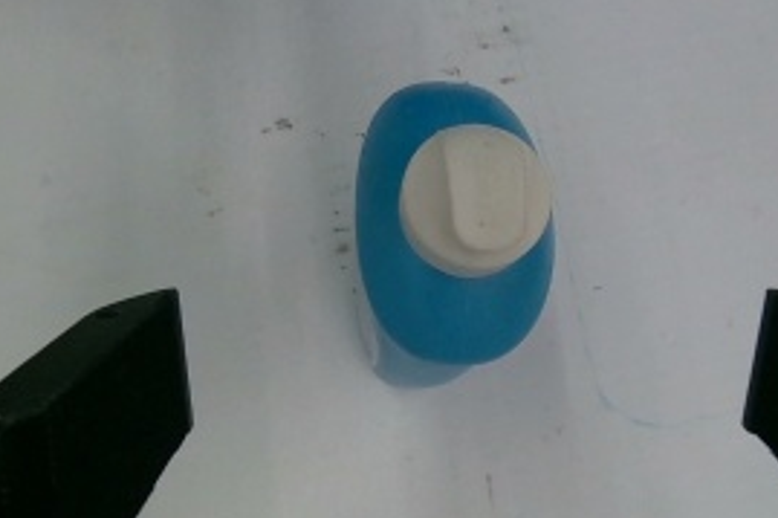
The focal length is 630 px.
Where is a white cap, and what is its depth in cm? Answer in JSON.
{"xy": [475, 186], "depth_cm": 12.5}
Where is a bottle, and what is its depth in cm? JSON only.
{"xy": [455, 238], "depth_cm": 12.6}
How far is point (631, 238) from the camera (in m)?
0.337
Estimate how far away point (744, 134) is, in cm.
35.5
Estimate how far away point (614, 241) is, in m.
0.336
